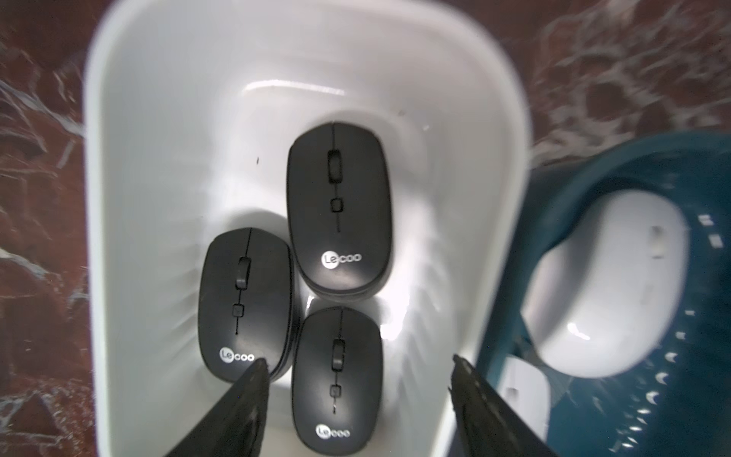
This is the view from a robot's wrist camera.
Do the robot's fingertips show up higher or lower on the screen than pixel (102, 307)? In the picture, the robot's fingertips appear lower than pixel (102, 307).
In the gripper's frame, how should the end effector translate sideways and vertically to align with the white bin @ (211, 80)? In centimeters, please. It's 7.7 cm left and 9.2 cm up in the gripper's frame.
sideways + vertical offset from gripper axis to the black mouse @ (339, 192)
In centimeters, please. Shift 1.2 cm left and 4.3 cm up.
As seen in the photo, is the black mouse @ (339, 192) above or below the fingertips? In the photo, the black mouse @ (339, 192) is above the fingertips.
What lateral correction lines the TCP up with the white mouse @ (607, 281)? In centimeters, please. Looks like 13.0 cm right.
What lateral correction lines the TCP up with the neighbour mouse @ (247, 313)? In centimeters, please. Looks like 6.5 cm left.
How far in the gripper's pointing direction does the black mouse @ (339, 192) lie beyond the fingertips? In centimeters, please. Approximately 6.4 cm.
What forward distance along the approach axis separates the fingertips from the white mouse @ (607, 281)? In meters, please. Close to 0.048 m.
